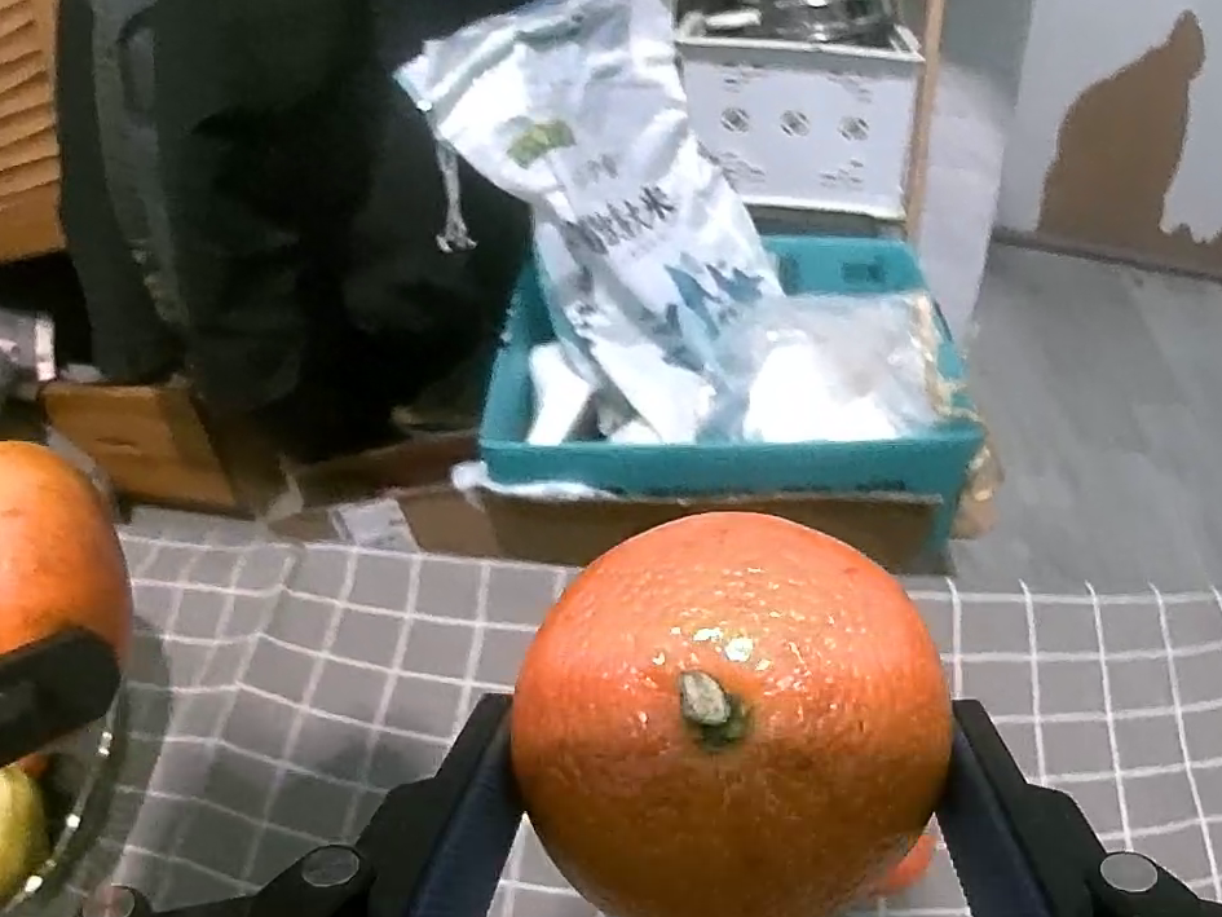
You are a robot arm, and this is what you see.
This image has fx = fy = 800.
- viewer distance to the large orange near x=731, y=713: 3 inches
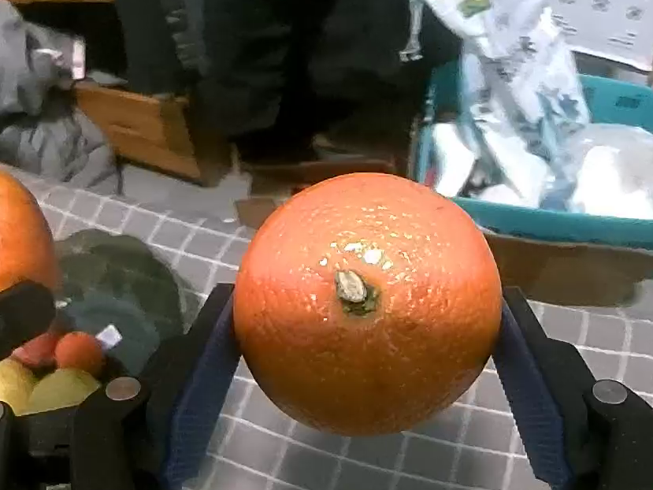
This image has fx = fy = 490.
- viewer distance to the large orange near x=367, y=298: 3 inches
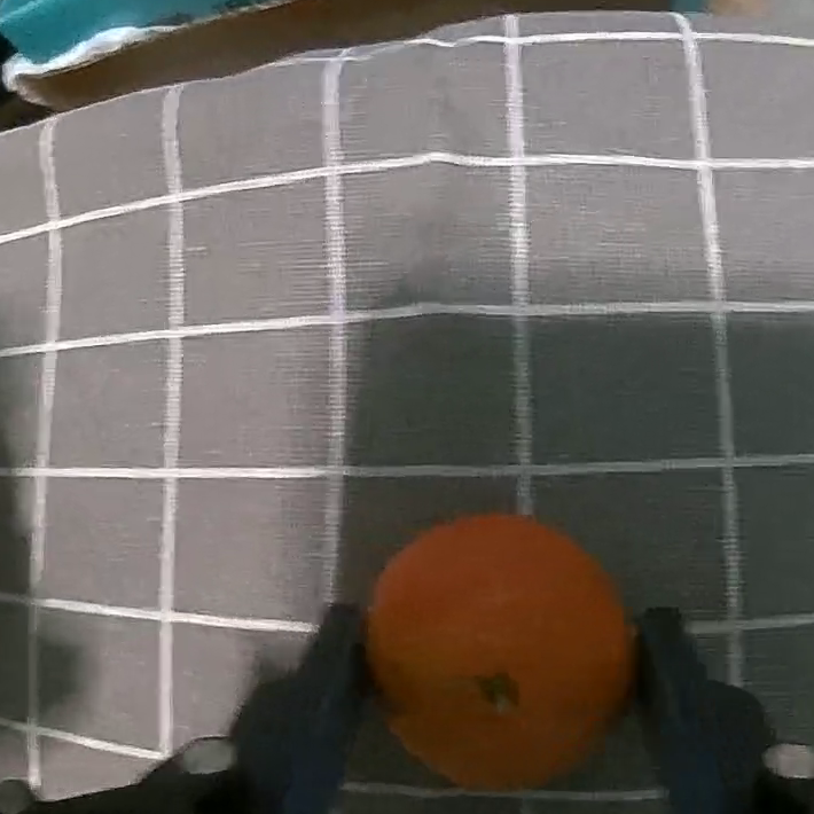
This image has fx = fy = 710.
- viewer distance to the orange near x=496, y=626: 4 inches
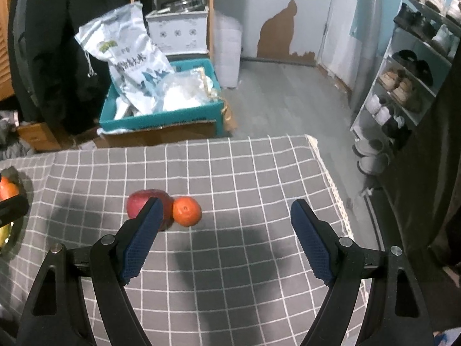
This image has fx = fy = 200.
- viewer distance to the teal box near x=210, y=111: 20 inches
